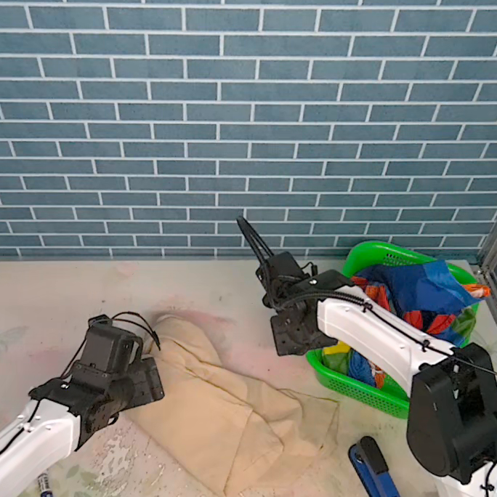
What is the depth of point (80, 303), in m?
1.161
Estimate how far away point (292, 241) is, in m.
1.249
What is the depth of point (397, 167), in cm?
109.2
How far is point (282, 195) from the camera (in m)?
1.141
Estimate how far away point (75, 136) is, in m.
1.028
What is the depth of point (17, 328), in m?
1.114
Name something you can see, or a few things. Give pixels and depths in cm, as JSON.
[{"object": "blue stapler", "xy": [370, 461], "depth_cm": 88.0}]
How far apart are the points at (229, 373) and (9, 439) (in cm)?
48.4
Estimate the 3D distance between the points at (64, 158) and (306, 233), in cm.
55.6
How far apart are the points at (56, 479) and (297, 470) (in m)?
0.408
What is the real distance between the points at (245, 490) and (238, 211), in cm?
59.4
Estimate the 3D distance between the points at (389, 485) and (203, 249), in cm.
67.1
